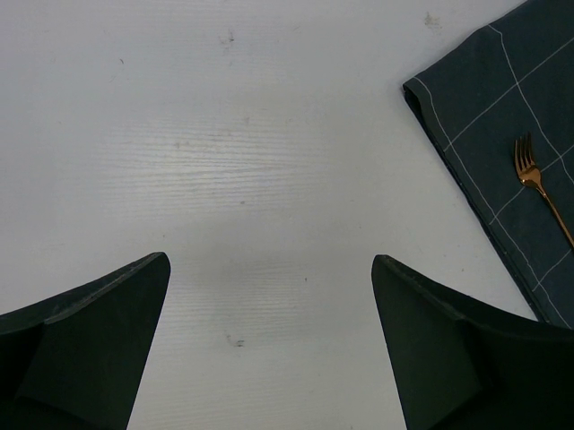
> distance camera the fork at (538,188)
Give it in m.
0.352 m
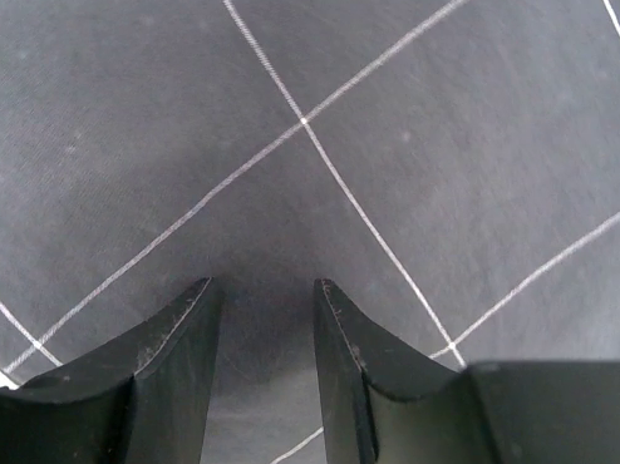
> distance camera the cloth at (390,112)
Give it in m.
0.142 m
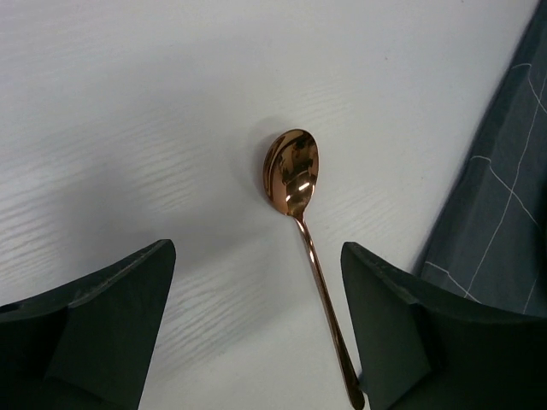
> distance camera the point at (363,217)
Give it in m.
0.232 m
